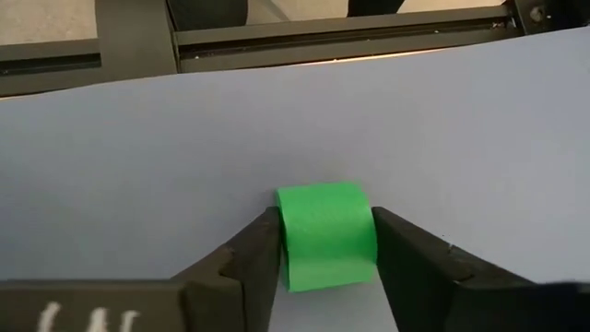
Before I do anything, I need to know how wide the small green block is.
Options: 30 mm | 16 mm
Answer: 30 mm
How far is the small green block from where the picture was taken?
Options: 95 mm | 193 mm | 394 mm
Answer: 95 mm
